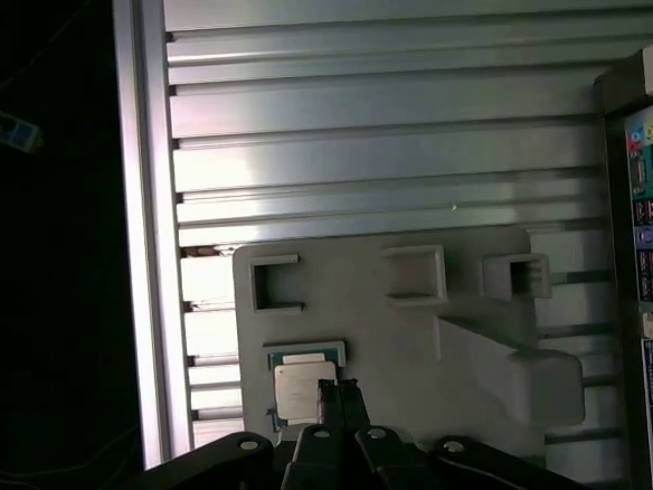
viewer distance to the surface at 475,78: 33.4 centimetres
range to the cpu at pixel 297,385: 30.1 centimetres
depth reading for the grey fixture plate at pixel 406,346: 32.1 centimetres
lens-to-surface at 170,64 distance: 32.6 centimetres
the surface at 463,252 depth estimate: 32.6 centimetres
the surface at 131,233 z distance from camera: 31.8 centimetres
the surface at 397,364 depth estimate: 32.0 centimetres
